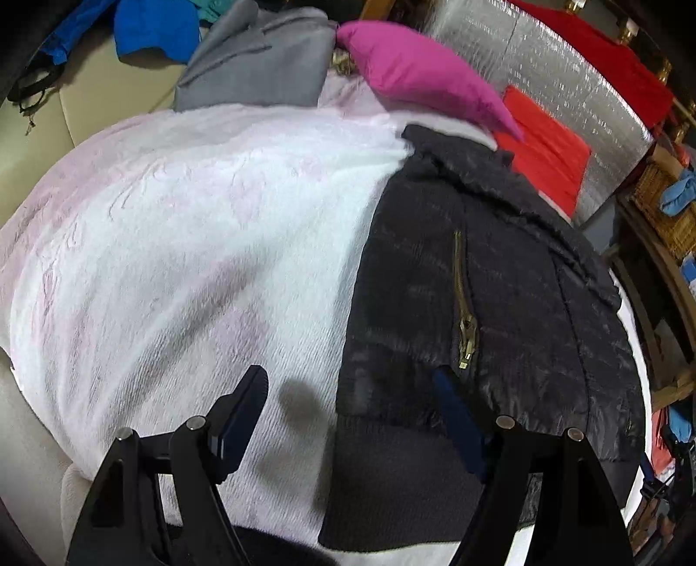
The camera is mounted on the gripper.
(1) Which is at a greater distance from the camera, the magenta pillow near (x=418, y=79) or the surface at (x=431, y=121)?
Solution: The surface at (x=431, y=121).
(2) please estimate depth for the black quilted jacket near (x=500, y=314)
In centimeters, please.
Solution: 17.8 cm.
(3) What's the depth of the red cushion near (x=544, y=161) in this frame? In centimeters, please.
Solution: 60.6 cm.
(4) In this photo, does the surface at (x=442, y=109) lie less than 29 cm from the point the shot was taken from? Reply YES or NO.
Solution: NO.
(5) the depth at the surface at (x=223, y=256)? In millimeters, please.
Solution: 168 mm.
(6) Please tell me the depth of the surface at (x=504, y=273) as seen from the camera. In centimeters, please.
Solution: 22.1 cm.
